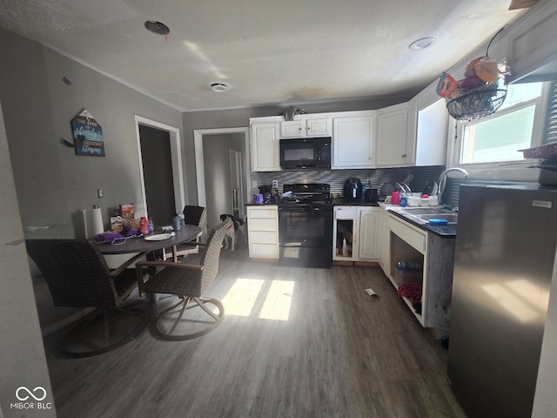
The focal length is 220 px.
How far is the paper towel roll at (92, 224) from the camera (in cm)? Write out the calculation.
Edge pixels: (88, 208), (91, 238)
Real span ≈ 28.3 cm
Span in pixels = √((91 - 88)² + (238 - 208)²) = 30 px
Distance = focal length · real span / span in pixels = 220 · 28.3 / 30 = 207.5 cm
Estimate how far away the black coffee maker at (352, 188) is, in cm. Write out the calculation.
Edge pixels: (352, 176), (352, 202)
Real span ≈ 37.4 cm
Span in pixels = 202 - 176 = 26 px
Distance = focal length · real span / span in pixels = 220 · 37.4 / 26 = 316.5 cm
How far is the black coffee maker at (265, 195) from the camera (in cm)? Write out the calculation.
Edge pixels: (265, 184), (265, 204)
Real span ≈ 31.7 cm
Span in pixels = 204 - 184 = 20 px
Distance = focal length · real span / span in pixels = 220 · 31.7 / 20 = 348.7 cm
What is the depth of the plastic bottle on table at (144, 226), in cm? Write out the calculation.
Edge pixels: (143, 216), (144, 235)
Real span ≈ 18.0 cm
Span in pixels = √((144 - 143)² + (235 - 216)²) = 19 px
Distance = focal length · real span / span in pixels = 220 · 18.0 / 19 = 208.4 cm
